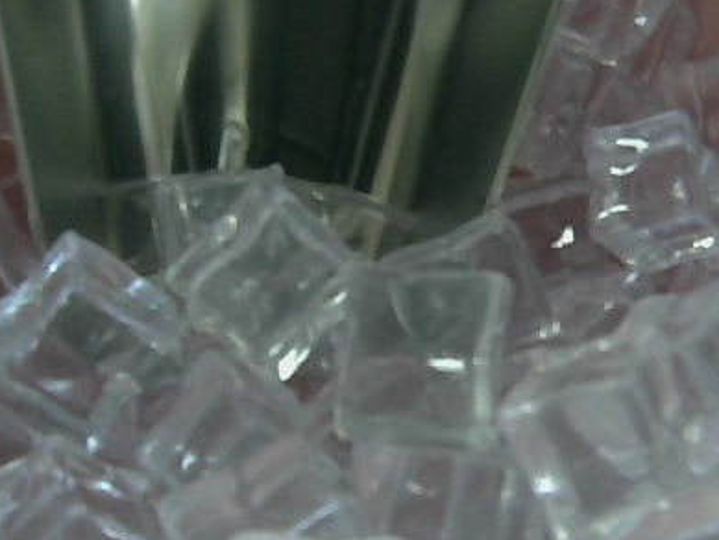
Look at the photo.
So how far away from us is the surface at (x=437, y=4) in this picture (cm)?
15.6 cm
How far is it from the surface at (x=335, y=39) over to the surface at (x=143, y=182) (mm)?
45 mm
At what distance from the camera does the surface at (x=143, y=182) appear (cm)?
16.6 cm
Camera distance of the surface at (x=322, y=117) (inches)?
6.8 in
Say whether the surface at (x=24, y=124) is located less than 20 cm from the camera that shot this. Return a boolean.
true
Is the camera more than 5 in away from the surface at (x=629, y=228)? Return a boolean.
true
